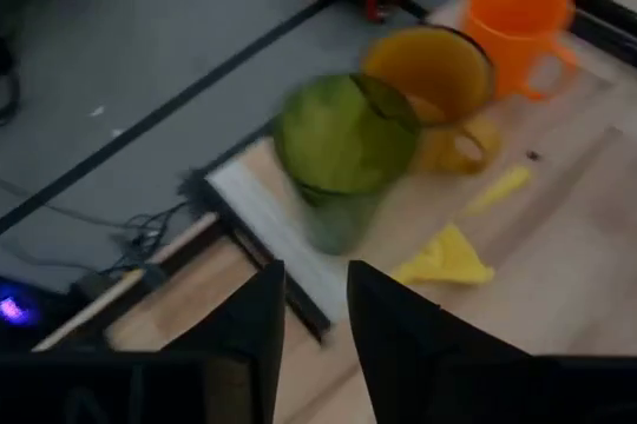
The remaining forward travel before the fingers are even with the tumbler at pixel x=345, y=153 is 17.7 centimeters.
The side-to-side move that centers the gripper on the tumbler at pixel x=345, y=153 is 3.2 centimeters to the right.
